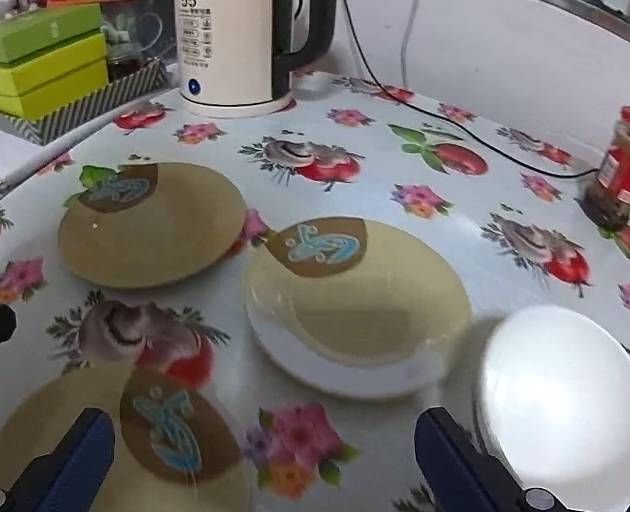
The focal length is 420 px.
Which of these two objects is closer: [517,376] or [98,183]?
[517,376]

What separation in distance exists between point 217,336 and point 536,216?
1.106 feet

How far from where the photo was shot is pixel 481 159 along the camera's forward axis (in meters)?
0.459

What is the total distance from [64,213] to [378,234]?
0.274 meters

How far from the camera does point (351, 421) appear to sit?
219 millimetres

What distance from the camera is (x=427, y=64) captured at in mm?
583

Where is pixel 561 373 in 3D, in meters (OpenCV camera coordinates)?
(0.136, 0.059, 0.191)

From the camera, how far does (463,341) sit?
0.266 metres

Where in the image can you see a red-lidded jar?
(628,170)

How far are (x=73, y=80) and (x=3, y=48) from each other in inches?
4.57

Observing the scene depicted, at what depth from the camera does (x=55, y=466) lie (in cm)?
7.0

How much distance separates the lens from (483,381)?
164 millimetres

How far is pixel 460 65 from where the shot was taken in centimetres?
56.1

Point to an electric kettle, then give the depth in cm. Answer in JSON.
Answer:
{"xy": [236, 34], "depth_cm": 40.6}

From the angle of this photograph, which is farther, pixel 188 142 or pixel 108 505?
pixel 188 142

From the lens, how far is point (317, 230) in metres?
0.306

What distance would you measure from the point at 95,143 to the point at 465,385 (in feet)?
1.428

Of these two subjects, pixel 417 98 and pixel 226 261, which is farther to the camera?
pixel 417 98

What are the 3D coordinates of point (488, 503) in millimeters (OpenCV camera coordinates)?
(38, 49, 70)
